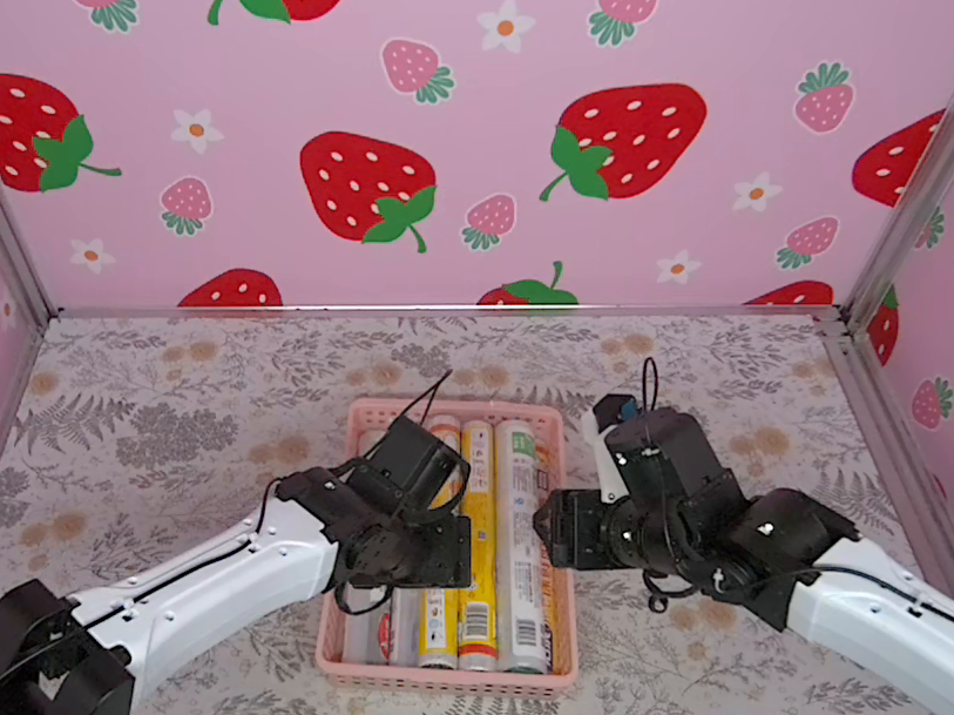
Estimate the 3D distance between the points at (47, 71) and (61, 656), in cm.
77.1
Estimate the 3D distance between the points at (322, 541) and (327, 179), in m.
0.65
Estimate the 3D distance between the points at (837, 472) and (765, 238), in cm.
33.6
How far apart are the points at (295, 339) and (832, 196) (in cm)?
74.5
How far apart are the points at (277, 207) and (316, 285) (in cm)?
13.6
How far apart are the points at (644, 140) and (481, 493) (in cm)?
48.8
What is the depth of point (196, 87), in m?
1.01
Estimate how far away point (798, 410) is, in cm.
113.3
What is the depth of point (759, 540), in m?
0.56
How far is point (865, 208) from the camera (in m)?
1.14
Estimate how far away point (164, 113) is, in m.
1.03
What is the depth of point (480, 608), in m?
0.87
